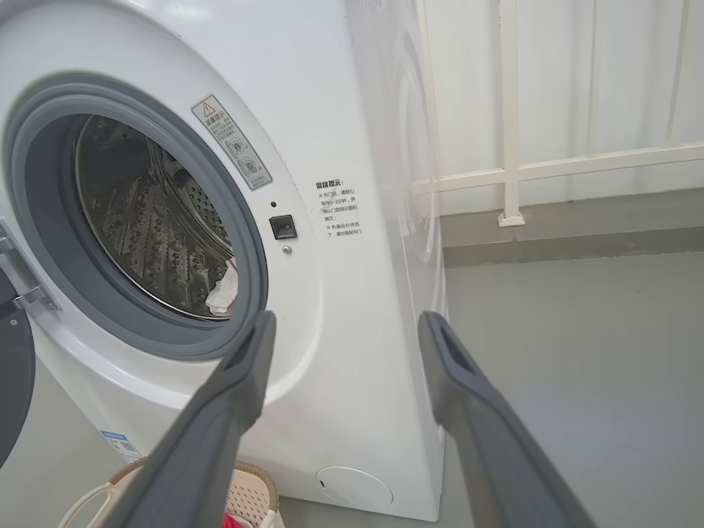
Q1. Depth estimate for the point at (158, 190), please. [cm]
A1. 65.7 cm.

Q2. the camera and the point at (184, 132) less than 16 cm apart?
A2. no

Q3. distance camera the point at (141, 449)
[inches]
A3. I'd say 21.9 in.

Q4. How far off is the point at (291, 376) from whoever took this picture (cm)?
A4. Maybe 37.9 cm.

